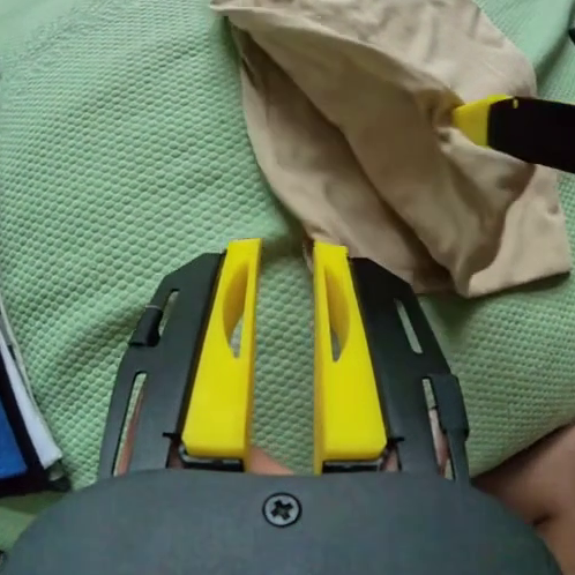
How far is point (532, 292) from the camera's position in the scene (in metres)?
0.22

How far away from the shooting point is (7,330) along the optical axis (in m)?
0.18

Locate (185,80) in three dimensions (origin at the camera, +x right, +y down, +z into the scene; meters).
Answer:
(-0.077, -0.154, 0.205)

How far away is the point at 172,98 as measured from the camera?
202 mm

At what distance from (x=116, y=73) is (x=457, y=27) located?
31.3cm

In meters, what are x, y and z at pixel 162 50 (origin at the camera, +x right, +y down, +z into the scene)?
(-0.102, -0.189, 0.206)

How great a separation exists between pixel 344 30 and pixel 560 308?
0.957 ft

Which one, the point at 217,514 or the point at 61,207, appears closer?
the point at 217,514

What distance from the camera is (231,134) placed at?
0.20 m

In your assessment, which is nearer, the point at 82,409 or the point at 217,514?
the point at 217,514

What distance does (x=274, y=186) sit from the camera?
0.651ft

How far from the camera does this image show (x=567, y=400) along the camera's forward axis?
21.2 cm

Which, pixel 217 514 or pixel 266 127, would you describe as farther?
pixel 266 127

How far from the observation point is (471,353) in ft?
0.68

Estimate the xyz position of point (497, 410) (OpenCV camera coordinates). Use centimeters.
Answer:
(15.8, 9.5, 20.6)

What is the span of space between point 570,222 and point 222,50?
13.24 inches

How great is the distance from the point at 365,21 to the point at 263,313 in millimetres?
250

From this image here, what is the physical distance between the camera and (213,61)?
8.24 inches

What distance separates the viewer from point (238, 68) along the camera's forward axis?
20.9 cm

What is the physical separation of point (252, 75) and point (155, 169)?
0.10 meters

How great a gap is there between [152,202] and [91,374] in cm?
12.4
